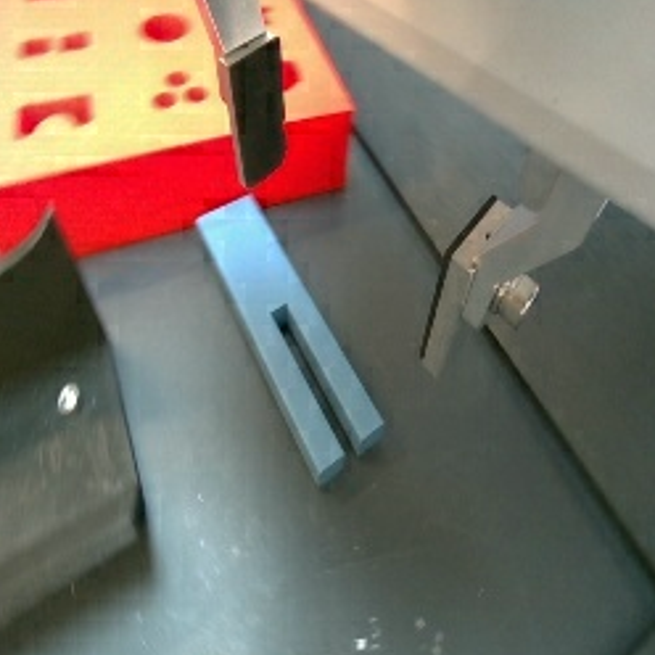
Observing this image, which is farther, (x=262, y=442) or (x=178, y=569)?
(x=262, y=442)

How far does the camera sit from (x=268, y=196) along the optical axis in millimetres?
290

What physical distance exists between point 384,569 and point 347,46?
1.026ft

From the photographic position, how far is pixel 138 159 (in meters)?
0.239

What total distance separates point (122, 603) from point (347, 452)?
0.376 ft

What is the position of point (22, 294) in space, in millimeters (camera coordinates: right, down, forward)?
(-141, -11, 187)

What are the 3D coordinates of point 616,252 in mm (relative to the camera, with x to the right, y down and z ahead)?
(150, -29, 214)

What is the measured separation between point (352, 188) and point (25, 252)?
0.693 ft

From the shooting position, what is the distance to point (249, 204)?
27.3cm

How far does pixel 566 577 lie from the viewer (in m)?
0.196

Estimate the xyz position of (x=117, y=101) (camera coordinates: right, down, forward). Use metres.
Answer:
(-0.134, -0.108, 0.258)

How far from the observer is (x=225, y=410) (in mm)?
222

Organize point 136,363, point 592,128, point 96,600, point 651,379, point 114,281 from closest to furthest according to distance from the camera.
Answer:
point 592,128, point 96,600, point 651,379, point 136,363, point 114,281

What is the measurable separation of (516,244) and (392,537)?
0.137 meters

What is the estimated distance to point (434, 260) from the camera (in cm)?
28.6

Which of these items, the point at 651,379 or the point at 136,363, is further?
the point at 136,363

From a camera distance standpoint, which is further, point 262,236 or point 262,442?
point 262,236

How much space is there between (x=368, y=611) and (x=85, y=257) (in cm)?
23.1

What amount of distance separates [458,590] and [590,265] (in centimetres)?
14.5

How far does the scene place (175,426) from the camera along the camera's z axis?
0.216 metres

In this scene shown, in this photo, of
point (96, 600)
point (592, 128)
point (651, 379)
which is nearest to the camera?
point (592, 128)

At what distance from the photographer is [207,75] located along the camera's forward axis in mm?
278

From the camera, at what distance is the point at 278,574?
18.7cm
